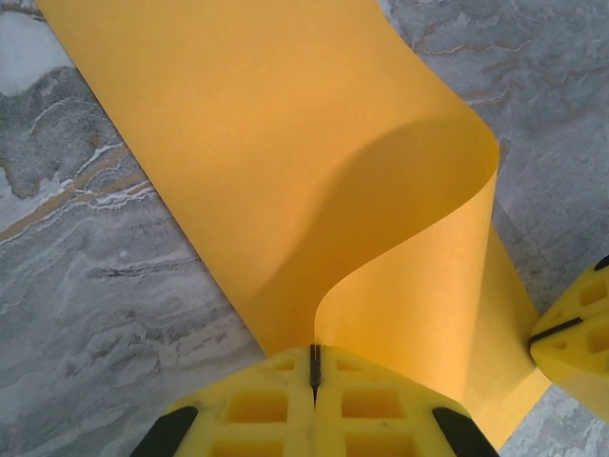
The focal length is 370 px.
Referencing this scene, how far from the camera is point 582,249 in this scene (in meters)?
0.158

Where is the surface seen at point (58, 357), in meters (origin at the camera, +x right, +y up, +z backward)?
(-0.057, -0.029, -0.085)

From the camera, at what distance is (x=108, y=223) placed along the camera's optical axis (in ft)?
0.297

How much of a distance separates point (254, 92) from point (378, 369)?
79 millimetres

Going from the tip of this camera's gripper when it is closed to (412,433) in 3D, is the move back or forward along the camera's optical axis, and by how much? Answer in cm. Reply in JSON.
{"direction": "back", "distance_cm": 3.6}

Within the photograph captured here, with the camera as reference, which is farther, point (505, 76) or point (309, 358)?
point (505, 76)

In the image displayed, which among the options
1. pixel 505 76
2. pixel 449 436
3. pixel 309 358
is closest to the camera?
pixel 449 436

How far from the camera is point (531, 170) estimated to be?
14.9cm

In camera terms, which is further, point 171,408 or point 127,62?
point 127,62

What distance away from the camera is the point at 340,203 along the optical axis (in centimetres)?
11.2

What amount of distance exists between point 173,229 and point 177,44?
0.162 feet

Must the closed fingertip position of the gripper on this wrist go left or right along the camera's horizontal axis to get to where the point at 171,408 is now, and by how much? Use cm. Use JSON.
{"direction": "left", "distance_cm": 2.5}

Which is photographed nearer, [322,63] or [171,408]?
[171,408]

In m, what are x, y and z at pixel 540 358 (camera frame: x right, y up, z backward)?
(0.083, -0.046, -0.132)

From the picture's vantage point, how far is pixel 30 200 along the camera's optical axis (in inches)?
3.34

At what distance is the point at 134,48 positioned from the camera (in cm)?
9.4

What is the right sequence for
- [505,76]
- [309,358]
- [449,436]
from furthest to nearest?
1. [505,76]
2. [309,358]
3. [449,436]

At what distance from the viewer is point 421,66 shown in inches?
5.09

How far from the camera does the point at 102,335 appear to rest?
8.8 centimetres

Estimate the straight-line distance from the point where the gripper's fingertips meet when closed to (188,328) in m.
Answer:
0.034

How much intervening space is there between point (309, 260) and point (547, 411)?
0.382 feet

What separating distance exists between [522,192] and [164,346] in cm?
13.9

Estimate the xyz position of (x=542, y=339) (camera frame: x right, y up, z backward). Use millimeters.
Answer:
(84, -40, -133)

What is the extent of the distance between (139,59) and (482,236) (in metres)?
0.117

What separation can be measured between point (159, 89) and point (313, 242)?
0.190ft

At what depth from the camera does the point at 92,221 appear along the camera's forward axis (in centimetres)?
8.9

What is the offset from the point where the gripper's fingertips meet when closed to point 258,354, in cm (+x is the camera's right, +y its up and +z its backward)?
(-1.5, 0.1, -0.9)
